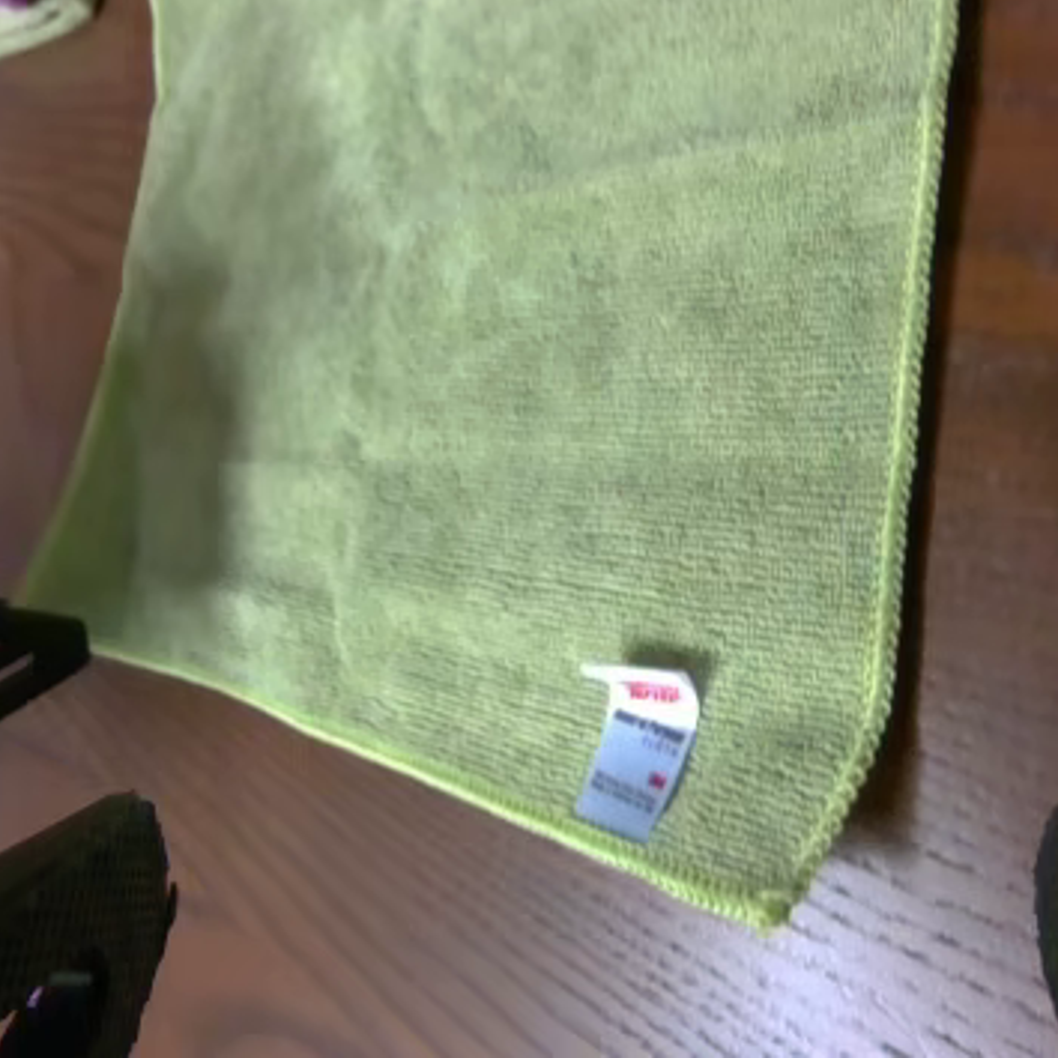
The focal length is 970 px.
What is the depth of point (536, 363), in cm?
22.0
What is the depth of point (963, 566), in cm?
15.7
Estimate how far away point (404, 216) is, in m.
0.256
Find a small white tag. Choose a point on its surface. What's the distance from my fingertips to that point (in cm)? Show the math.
Where the fingertips would meet: pixel (590, 872), depth ≈ 9.5 cm
Small white tag: pixel (650, 724), depth ≈ 18.9 cm
Forward = object depth - fingertip depth = 18.9 - 9.5 = 9.4 cm
Right of the fingertips ≈ 1.1 cm
Down from the fingertips ≈ 0.6 cm
Distance = √(forward² + right² + down²) = √(9.4² + 1.1² + 0.6²) = 9.5 cm
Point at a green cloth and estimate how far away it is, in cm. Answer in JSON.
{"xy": [497, 443], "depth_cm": 22.5}
